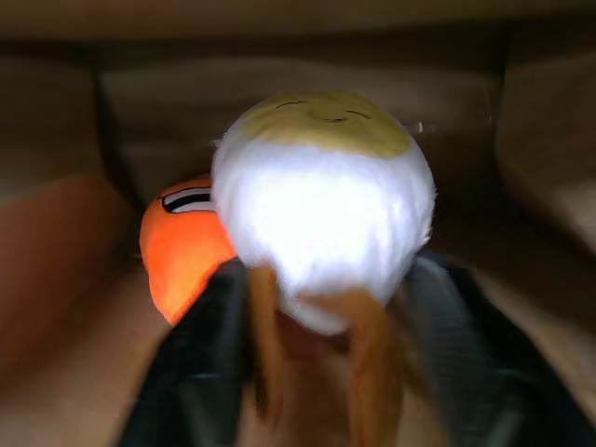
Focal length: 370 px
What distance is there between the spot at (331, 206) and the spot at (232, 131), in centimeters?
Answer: Approximately 5.1 centimeters.
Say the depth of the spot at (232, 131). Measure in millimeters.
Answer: Approximately 118 millimeters.
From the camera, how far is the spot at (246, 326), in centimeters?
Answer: Approximately 7.8 centimeters.
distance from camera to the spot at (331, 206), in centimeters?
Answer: Approximately 8.4 centimeters.
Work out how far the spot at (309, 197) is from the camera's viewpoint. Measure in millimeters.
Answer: Approximately 85 millimeters.
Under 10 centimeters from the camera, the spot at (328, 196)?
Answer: Yes.
